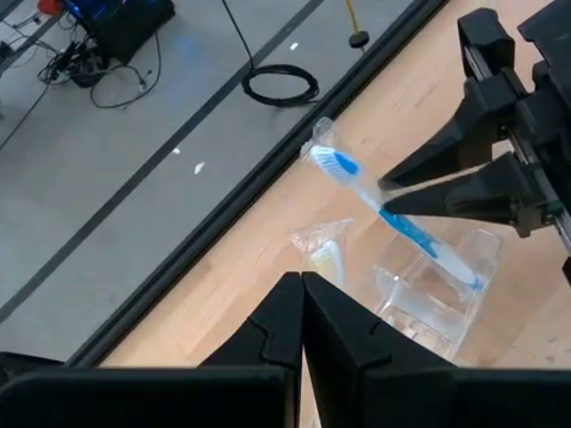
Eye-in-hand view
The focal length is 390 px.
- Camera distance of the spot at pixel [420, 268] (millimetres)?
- 328 millimetres
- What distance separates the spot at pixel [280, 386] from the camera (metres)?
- 0.035 metres
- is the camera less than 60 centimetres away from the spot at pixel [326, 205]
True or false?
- true
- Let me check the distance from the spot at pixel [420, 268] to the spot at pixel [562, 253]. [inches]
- 4.0 inches
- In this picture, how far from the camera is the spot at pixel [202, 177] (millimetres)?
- 1559 millimetres
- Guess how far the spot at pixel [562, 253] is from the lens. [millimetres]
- 303 millimetres
